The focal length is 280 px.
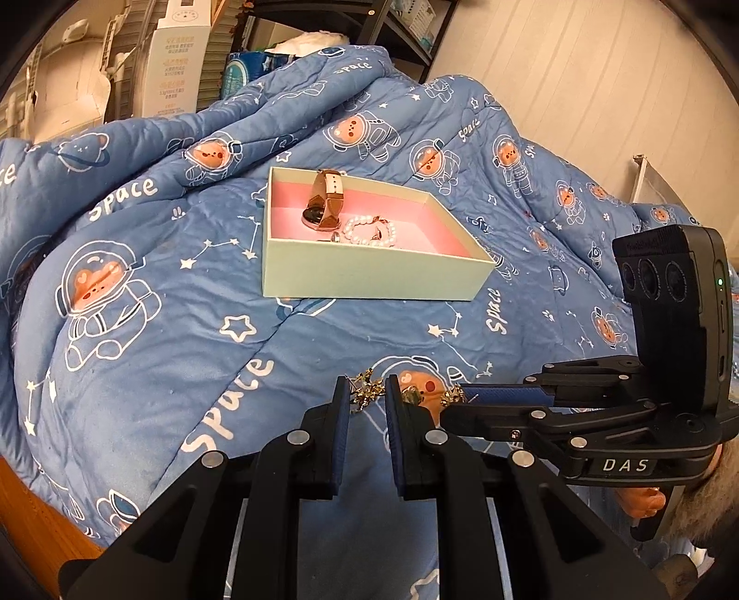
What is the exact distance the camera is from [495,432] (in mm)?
111

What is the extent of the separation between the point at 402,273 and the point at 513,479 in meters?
0.175

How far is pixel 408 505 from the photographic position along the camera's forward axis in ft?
0.386

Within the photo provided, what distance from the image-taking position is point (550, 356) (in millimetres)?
255

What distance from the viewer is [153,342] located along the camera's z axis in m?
0.129

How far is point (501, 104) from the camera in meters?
0.991

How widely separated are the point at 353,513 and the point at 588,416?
0.376 ft

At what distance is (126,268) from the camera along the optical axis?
149 mm

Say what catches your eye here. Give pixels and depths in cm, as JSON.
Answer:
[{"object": "blue quilt", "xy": [152, 350], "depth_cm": 12.5}]

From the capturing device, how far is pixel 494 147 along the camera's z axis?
0.445 meters

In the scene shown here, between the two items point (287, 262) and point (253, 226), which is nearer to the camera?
point (287, 262)

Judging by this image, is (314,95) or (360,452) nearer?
(360,452)

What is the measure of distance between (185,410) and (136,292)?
0.093m

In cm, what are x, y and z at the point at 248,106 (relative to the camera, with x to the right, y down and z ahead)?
(-17.9, -30.5, 31.3)

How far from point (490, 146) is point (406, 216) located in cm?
28.7

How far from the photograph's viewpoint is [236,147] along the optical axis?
0.875ft

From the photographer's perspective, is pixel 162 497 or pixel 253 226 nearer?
pixel 162 497

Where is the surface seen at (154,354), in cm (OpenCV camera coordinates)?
(-12.1, 2.4, 12.5)
